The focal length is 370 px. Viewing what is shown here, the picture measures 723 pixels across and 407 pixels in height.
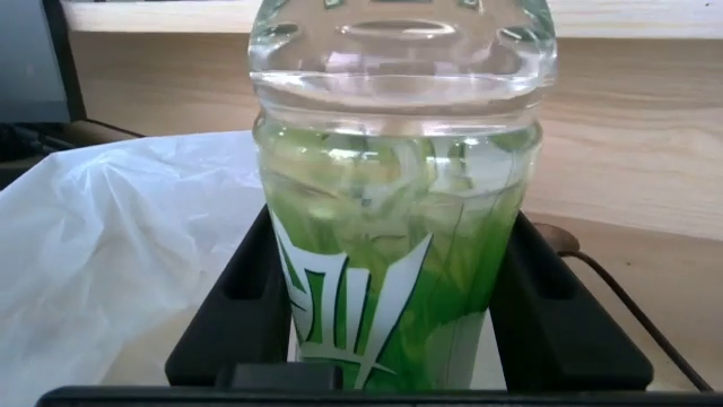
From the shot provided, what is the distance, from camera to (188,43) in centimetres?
33.5

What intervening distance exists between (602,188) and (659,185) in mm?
38

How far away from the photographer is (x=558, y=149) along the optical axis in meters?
0.29

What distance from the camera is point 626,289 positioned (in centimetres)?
25.0

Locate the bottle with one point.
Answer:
[394,215]

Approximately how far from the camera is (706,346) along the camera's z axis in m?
0.21

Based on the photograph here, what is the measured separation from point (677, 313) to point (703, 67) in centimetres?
15.9

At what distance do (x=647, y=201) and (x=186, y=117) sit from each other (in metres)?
0.43

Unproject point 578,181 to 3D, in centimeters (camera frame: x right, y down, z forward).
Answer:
(17.9, -1.9, 30.1)

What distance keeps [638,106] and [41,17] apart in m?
0.41

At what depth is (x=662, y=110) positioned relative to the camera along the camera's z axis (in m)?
0.26

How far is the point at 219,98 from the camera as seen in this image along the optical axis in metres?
0.36

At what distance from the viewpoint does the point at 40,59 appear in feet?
0.80

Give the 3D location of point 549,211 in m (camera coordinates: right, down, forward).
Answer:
(0.166, 0.006, 0.323)

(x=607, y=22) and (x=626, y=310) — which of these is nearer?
(x=607, y=22)

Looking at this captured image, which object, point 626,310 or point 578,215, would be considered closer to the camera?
point 626,310

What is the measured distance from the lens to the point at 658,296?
0.801 feet

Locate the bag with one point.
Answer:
(113, 249)

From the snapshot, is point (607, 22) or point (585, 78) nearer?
point (607, 22)
